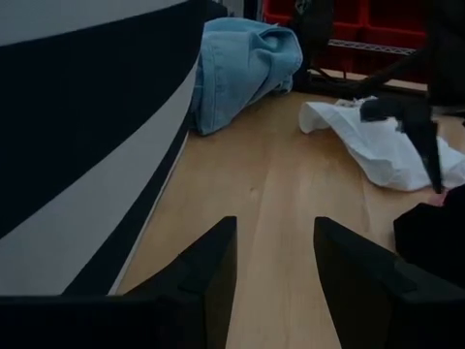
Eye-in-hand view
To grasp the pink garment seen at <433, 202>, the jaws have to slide right.
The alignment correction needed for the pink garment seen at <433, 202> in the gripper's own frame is 0.194 meters to the right and 0.089 meters down.
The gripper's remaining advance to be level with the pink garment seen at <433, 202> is 0.222 meters.
